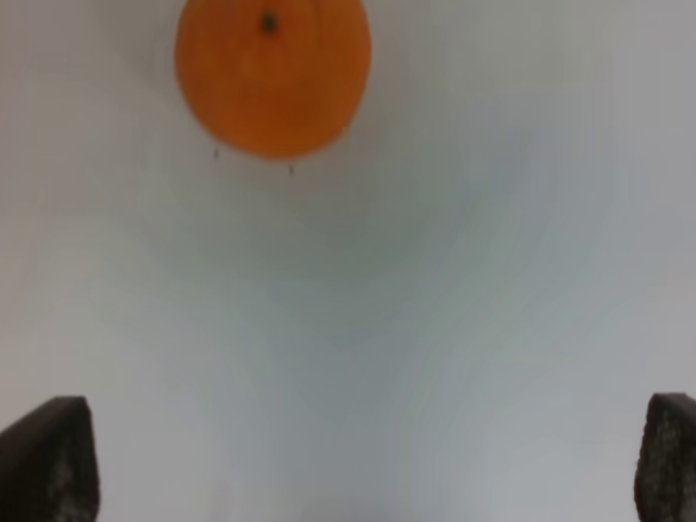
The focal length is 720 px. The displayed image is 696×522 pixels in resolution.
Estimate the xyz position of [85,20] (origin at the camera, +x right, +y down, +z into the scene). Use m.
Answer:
(-0.127, -0.116, 0.353)

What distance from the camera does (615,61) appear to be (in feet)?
1.163

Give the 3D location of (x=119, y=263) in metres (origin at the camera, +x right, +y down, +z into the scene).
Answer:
(-0.109, 0.001, 0.348)

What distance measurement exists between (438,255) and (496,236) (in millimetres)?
30

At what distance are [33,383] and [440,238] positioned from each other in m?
0.206

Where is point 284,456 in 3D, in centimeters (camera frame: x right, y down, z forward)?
(-3.0, 9.3, 34.7)

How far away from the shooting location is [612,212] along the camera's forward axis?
35.1 centimetres

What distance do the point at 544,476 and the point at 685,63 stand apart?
8.28 inches

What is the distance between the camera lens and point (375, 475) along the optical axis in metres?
0.347

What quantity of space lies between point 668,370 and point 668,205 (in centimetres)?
7.9

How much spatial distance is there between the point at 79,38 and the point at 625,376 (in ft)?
1.011

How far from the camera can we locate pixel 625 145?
13.88 inches

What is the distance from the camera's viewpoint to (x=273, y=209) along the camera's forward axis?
350 mm

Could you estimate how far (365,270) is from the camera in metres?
0.349

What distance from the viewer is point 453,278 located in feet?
1.146

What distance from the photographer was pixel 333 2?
0.305m

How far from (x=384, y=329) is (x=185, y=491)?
0.122 m

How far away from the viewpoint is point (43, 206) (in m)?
0.349
